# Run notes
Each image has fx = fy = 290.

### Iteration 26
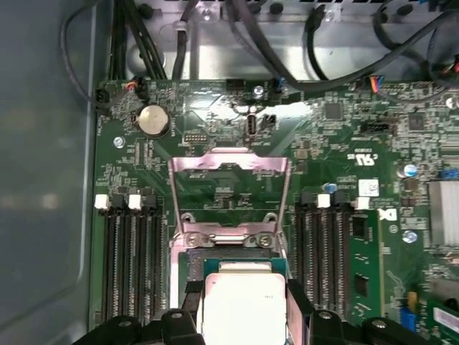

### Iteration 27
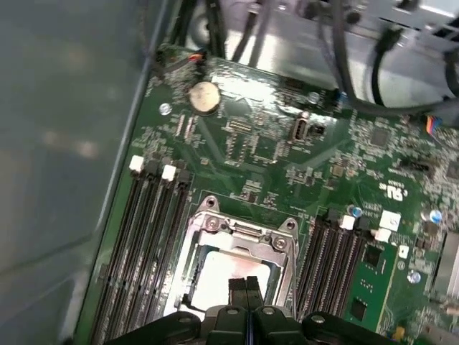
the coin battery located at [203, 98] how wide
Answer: 2.1 cm
